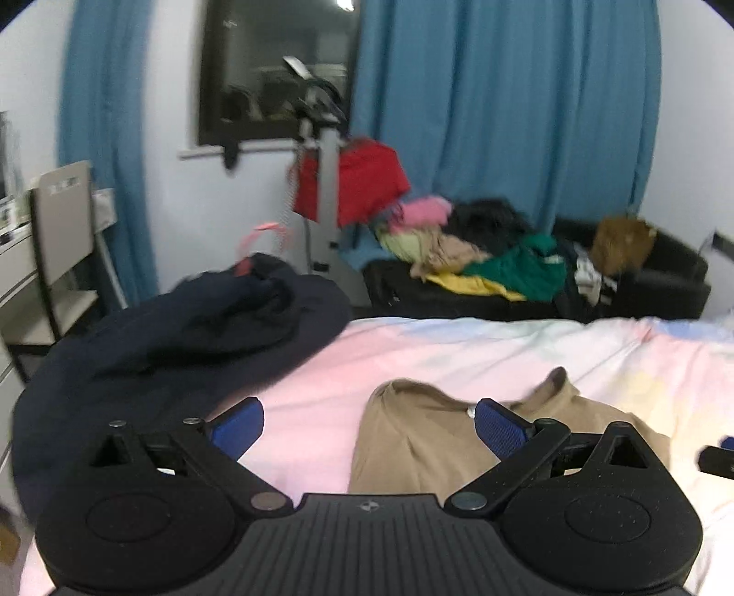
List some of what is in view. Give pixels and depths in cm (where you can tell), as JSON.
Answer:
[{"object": "black sofa", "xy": [665, 284]}, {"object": "chair", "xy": [60, 229]}, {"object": "brown box", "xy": [620, 243], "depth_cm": 123.1}, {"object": "red garment", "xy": [363, 184], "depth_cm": 98.2}]

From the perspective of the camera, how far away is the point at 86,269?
1103 mm

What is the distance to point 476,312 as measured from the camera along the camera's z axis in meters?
1.005

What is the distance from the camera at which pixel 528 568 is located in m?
0.040

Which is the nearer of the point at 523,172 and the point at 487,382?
the point at 487,382

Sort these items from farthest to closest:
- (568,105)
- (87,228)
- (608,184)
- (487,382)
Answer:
(608,184)
(568,105)
(87,228)
(487,382)

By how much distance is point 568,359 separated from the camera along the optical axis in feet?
1.388

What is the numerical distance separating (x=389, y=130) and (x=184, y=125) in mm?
904

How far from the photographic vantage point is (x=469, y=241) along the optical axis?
3.625 ft

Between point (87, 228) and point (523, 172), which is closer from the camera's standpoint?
point (87, 228)

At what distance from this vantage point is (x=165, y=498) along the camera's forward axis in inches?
2.06

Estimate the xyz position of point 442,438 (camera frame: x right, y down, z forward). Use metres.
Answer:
(0.069, 0.116, 0.306)

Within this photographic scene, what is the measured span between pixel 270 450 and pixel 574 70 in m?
1.770

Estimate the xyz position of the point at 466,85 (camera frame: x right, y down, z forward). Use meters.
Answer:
(0.380, -0.911, 1.082)

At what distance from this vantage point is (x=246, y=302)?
11.72 inches

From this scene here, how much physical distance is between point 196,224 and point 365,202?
84.7cm

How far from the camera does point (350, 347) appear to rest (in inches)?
16.33

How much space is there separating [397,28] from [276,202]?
0.890 m
